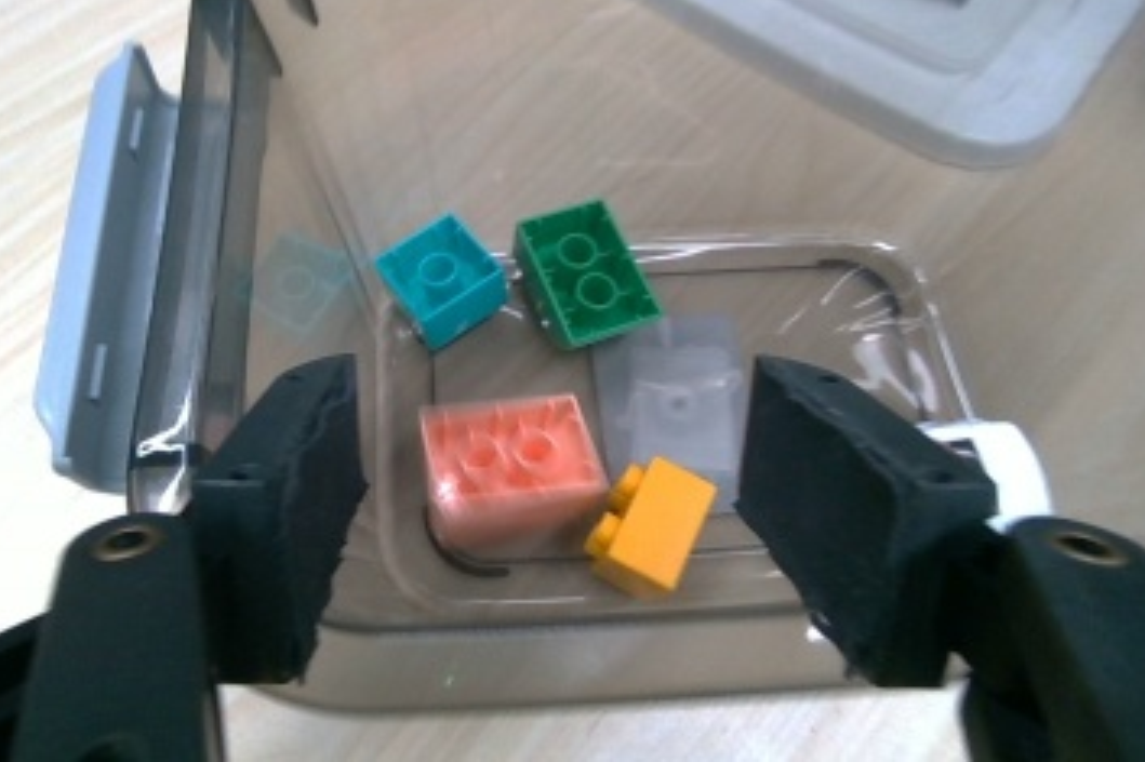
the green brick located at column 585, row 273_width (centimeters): 3.5
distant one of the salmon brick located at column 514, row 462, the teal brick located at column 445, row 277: teal brick
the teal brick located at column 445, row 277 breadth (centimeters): 3.3
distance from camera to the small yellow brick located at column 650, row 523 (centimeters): 18.9
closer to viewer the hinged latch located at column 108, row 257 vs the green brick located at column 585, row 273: hinged latch
